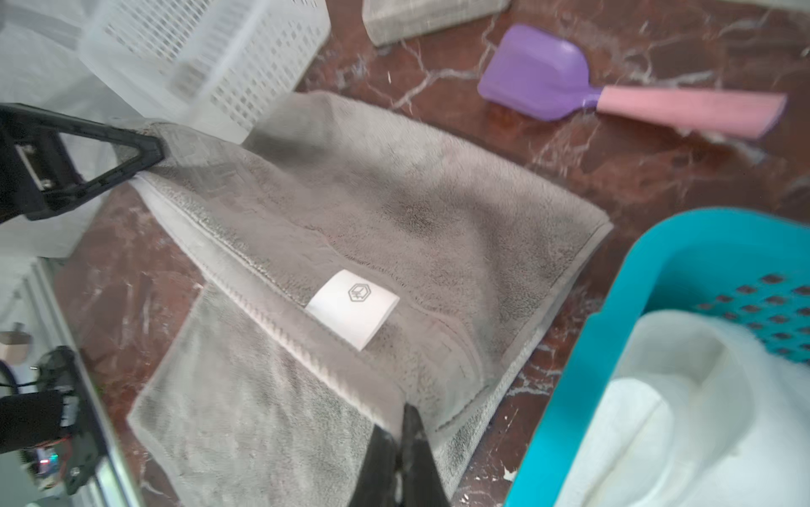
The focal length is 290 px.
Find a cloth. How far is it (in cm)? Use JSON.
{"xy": [364, 192], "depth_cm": 30.3}
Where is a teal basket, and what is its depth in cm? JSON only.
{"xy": [721, 263], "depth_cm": 12.9}
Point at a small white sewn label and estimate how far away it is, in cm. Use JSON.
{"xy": [344, 309], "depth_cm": 12.2}
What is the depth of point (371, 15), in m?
0.323
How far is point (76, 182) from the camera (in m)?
0.211
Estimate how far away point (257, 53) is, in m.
0.349
